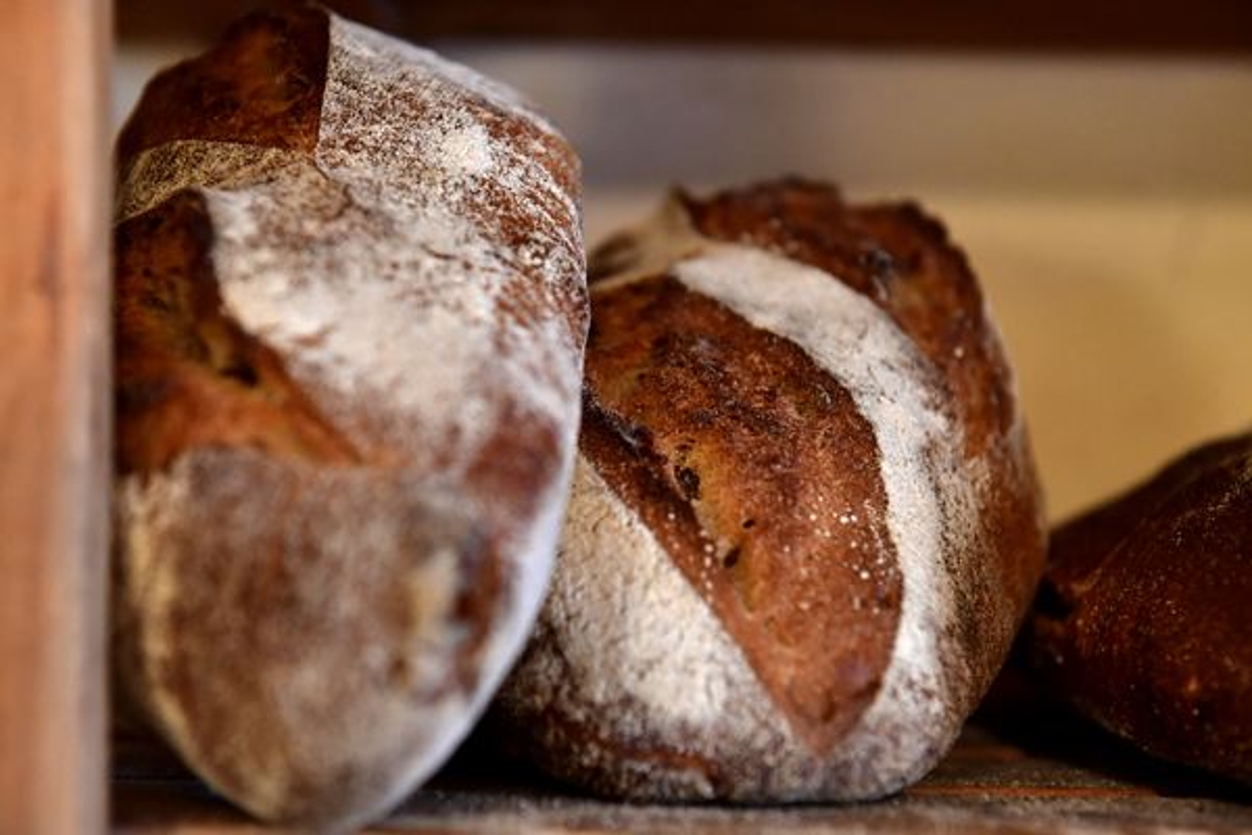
The real width of the crusty bread loaf near (781, 508) is roughly 14 cm.
